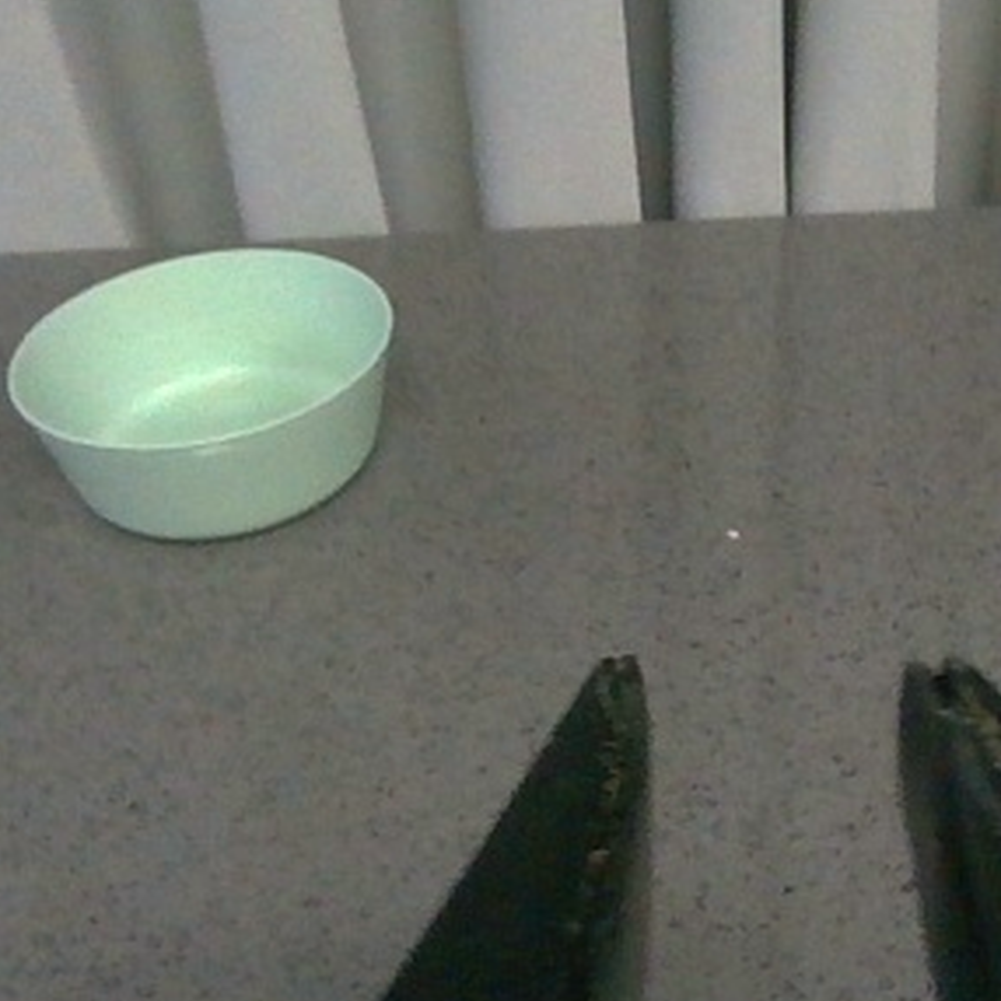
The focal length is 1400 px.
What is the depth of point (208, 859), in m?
0.331
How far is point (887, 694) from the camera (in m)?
0.368
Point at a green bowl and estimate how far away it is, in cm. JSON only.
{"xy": [204, 393], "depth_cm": 49.0}
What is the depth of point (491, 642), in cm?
38.9
